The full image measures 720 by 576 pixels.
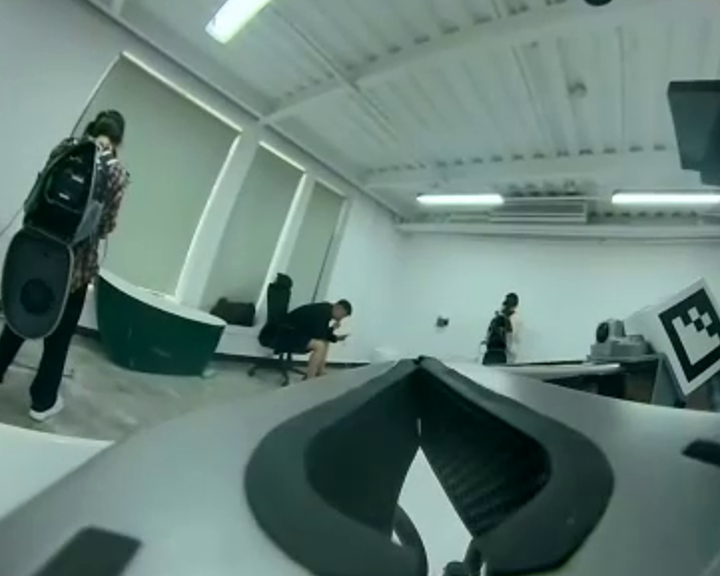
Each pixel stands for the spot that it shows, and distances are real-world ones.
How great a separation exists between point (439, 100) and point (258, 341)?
3.707 m

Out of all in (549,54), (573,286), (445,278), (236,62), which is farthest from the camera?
(445,278)

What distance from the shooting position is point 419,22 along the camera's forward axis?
1656mm

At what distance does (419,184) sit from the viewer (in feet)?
13.016

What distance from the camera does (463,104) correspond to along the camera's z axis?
242.0 cm

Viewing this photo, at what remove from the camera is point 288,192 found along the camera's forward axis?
4164 mm

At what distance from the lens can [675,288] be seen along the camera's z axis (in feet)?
8.511

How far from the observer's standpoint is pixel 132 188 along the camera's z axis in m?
2.913

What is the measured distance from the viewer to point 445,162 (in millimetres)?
3655

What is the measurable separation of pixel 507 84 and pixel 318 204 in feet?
10.547

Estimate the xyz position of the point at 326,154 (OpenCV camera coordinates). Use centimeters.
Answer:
(-54.6, -193.7, 412.6)

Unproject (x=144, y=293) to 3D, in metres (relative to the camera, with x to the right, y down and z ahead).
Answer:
(-2.217, 0.161, 2.906)

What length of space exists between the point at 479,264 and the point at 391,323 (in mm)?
1877

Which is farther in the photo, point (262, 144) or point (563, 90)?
point (262, 144)

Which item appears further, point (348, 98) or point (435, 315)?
point (435, 315)

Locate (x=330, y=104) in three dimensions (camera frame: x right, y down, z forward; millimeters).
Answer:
(-407, -2076, 3027)

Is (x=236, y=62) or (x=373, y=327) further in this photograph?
(x=373, y=327)

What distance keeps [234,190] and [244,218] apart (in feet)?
1.265

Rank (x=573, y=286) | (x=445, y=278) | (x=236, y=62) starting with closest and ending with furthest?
(x=236, y=62), (x=573, y=286), (x=445, y=278)

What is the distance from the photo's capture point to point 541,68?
65.53 inches

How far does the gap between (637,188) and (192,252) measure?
5.349 meters

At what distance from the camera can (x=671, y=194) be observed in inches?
77.15

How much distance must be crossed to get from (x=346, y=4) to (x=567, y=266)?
161.91 inches
